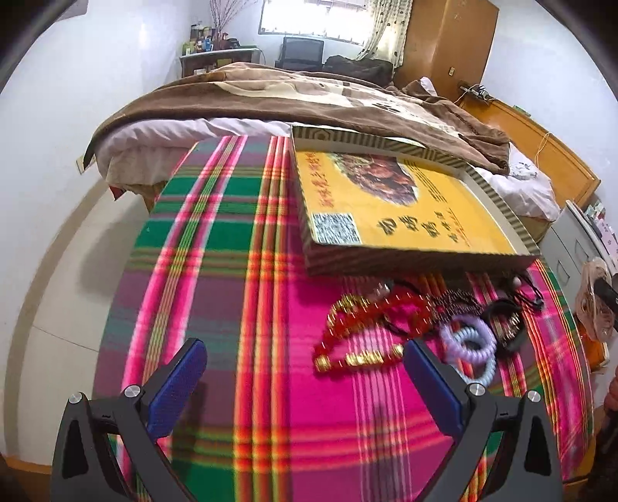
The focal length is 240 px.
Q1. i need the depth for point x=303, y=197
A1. Maybe 0.185 meters.

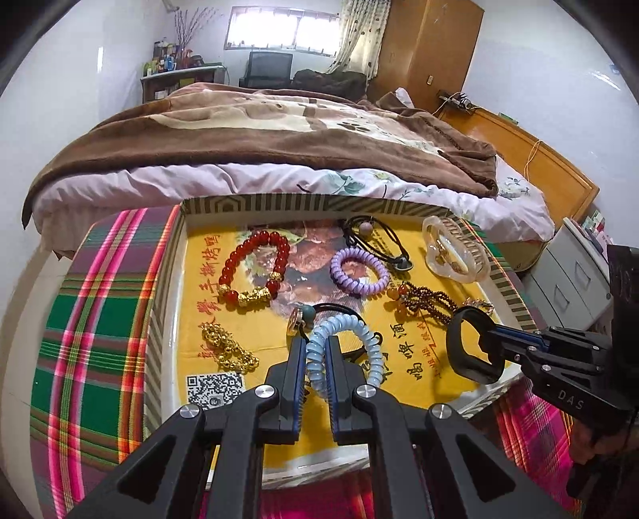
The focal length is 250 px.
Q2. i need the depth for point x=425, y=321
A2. Maybe 0.196 meters.

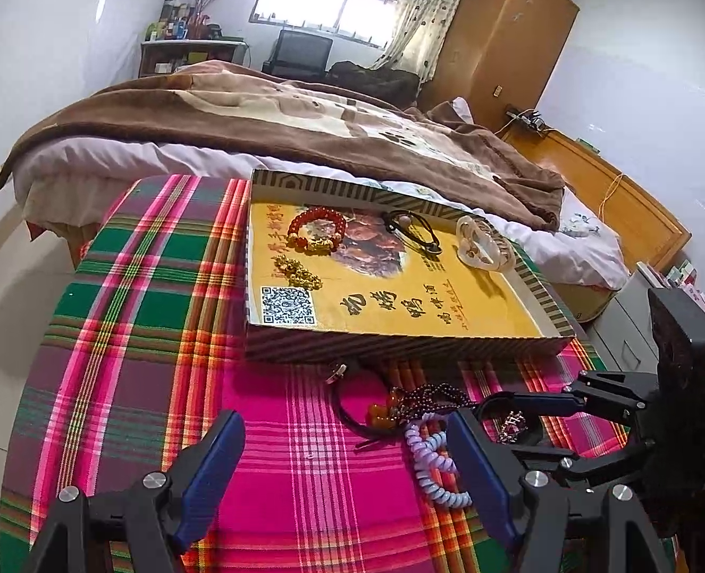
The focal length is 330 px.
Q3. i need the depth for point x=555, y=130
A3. Maybe 1.585 meters.

